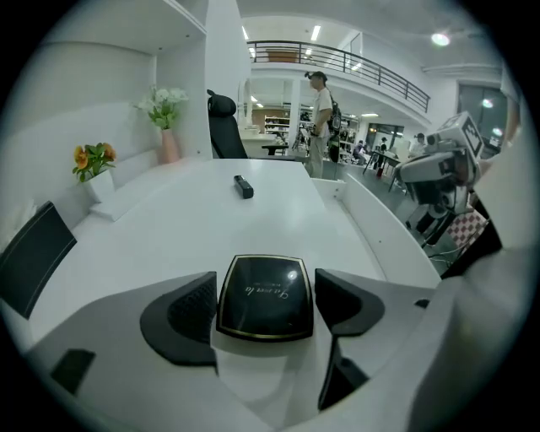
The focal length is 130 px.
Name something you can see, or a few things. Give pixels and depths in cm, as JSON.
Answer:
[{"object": "black square makeup compact", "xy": [265, 295], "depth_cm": 9.3}]

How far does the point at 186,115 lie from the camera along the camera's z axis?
1.181 ft

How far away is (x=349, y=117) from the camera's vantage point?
136.00 inches

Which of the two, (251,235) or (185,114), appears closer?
(251,235)

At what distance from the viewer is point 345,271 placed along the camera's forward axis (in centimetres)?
12.2

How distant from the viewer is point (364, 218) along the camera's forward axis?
335mm

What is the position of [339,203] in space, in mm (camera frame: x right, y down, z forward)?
(293, -37, 475)

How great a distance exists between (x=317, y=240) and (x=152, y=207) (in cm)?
28.2

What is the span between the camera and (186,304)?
4.7 cm

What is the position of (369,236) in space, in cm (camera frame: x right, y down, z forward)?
(29.4, 6.9, 30.7)

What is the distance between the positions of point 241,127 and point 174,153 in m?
1.369

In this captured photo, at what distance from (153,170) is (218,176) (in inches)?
11.61

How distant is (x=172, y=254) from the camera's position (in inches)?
4.71

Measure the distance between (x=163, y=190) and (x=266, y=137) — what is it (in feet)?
4.813

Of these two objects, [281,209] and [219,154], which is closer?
[281,209]

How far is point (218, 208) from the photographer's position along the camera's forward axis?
193 millimetres

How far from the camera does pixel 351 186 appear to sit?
422mm

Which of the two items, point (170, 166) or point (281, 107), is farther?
point (281, 107)
